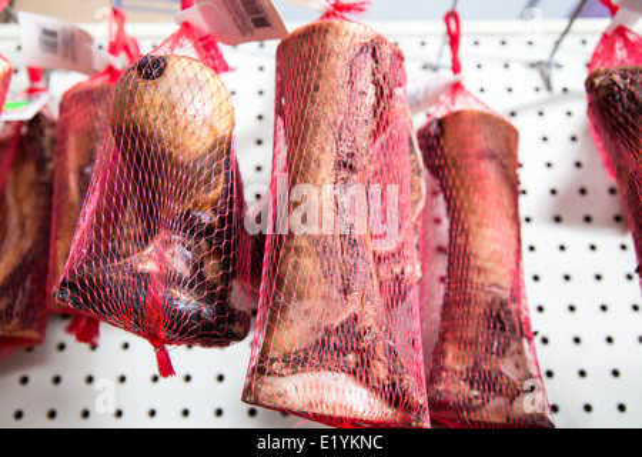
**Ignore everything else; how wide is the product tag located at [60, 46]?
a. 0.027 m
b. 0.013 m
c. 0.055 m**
a.

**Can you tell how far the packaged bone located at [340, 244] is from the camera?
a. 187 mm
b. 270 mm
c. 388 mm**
c.

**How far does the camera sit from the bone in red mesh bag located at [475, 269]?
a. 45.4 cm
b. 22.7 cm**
a.

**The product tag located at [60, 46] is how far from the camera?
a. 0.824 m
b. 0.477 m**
b.

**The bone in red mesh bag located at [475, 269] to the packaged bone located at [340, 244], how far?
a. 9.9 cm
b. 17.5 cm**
a.

